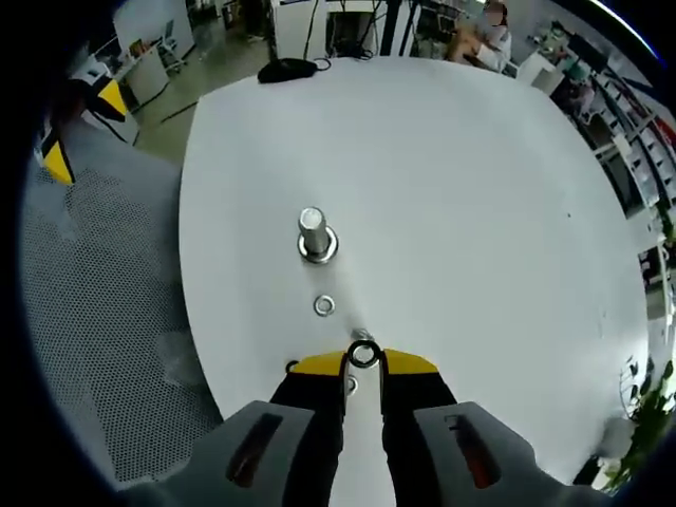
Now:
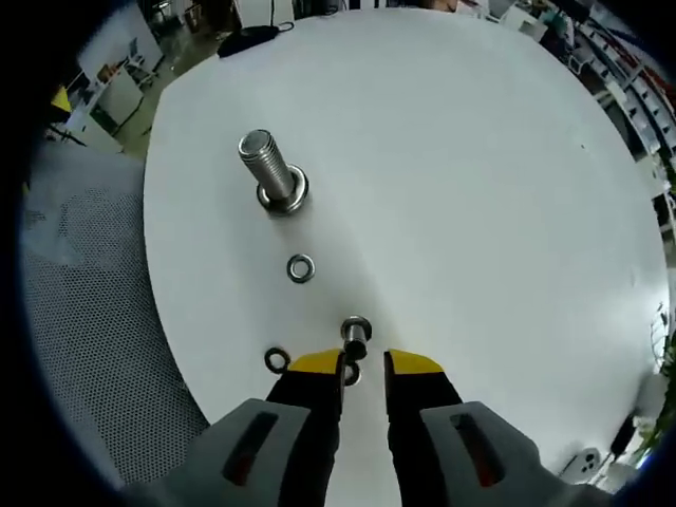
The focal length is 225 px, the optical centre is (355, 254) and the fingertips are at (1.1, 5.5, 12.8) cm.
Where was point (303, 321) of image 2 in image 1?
[320, 344]
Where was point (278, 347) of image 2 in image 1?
[296, 361]
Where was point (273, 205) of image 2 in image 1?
[308, 256]
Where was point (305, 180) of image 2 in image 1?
[336, 240]
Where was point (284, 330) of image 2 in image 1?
[302, 348]
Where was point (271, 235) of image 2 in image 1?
[303, 278]
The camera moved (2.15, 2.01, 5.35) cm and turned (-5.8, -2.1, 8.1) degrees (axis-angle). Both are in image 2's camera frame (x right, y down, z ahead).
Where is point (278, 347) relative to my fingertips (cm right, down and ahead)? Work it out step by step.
Match in image 1: (296, 361)
Lens distortion: too large to triangulate
Depth: about 13.7 cm
Right of the camera: about -5.3 cm
Down from the camera: about 6.4 cm
From the fingertips = (right, down, depth) - fingertips = (-5.3, 6.4, 13.7) - (1.1, 5.5, 12.8) = (-6.4, 0.9, 0.9) cm
Between the fingers? no
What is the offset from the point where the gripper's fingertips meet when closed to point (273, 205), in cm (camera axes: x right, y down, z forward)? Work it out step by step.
Match in image 1: (308, 256)
Lens distortion: too large to triangulate
Depth: about 14.4 cm
Right of the camera: about -5.7 cm
Down from the camera: about -3.3 cm
From the fingertips = (right, down, depth) - fingertips = (-5.7, -3.3, 14.4) - (1.1, 5.5, 12.8) = (-6.8, -8.8, 1.6) cm
Between the fingers? no
